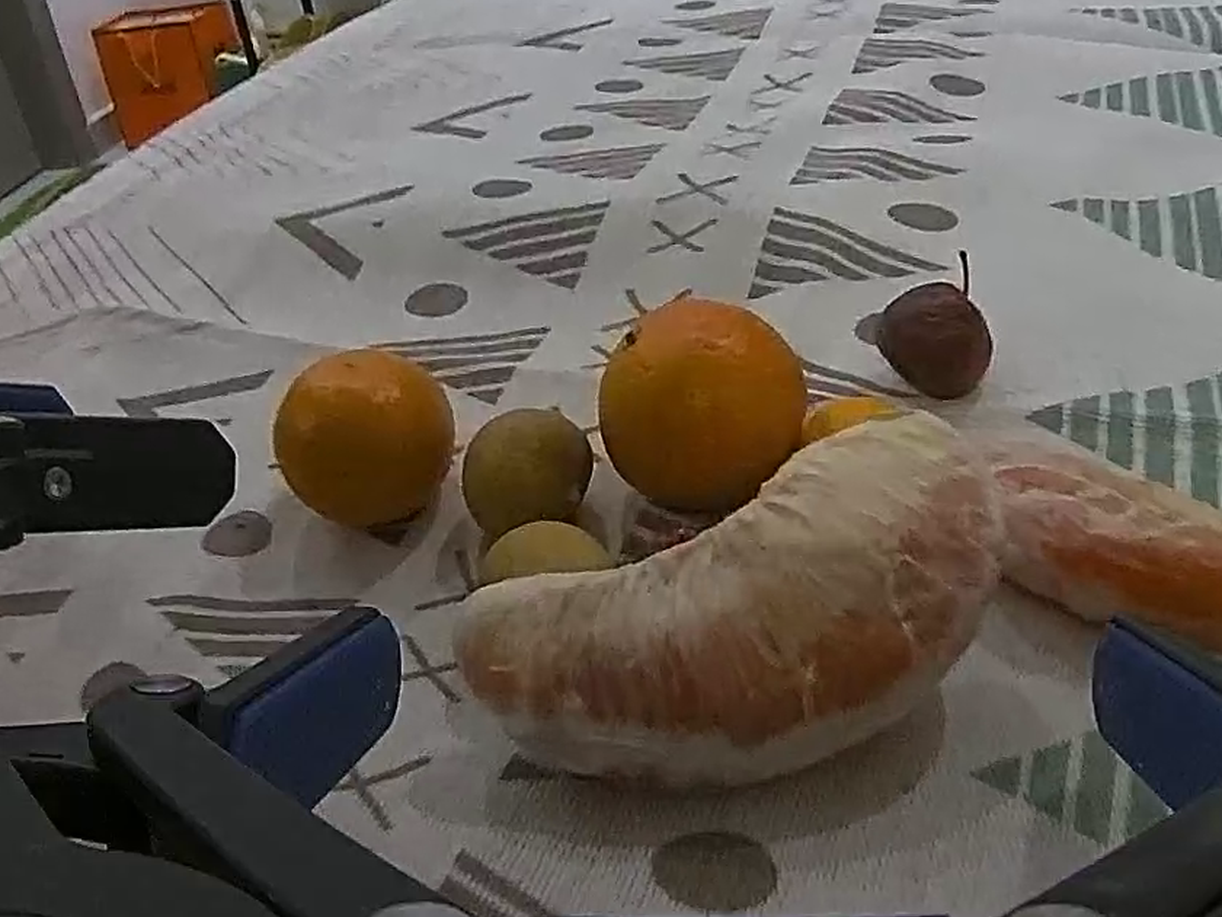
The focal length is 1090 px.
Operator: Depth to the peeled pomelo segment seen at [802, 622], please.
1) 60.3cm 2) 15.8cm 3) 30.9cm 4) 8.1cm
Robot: 2
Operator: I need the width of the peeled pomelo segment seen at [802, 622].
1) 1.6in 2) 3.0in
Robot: 1
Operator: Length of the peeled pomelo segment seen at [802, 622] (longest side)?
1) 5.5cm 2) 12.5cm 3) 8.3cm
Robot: 3
